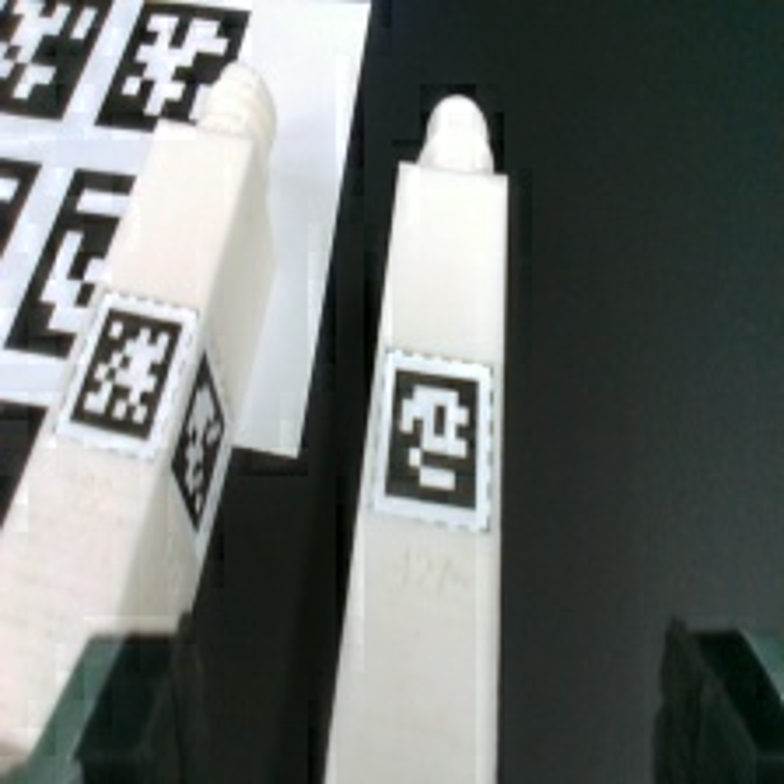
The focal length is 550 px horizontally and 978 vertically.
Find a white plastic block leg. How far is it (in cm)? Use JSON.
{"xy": [418, 680], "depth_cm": 10.4}
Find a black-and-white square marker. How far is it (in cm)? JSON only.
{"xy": [435, 456], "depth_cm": 12.2}
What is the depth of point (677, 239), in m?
0.19
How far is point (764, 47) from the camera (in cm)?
22.4
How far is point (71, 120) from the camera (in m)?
0.21
